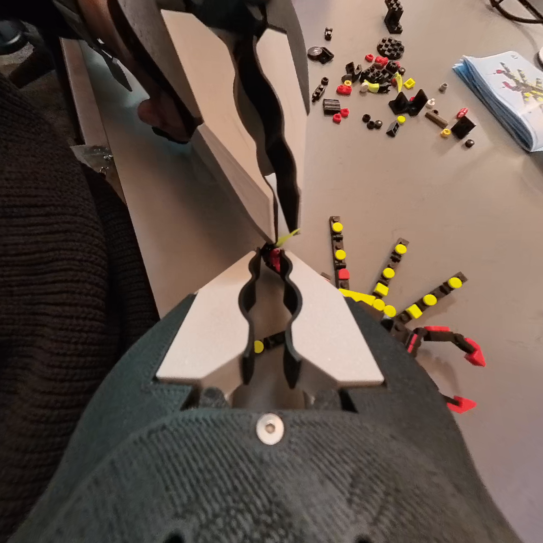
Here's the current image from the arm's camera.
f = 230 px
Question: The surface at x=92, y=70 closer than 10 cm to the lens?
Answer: No

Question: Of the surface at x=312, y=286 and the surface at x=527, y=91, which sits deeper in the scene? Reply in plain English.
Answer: The surface at x=527, y=91 is further away.

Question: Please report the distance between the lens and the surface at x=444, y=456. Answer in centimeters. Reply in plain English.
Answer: 4.9 cm or so.

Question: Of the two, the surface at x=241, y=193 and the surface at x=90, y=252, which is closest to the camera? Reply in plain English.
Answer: Pretty sure it's the surface at x=241, y=193.

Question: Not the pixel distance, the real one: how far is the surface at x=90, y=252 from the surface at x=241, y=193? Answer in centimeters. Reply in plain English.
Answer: Roughly 10.2 cm.

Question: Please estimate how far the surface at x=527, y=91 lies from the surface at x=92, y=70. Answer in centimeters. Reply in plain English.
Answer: Somewhere around 46.0 cm.

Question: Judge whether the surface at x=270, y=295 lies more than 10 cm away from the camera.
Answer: Yes

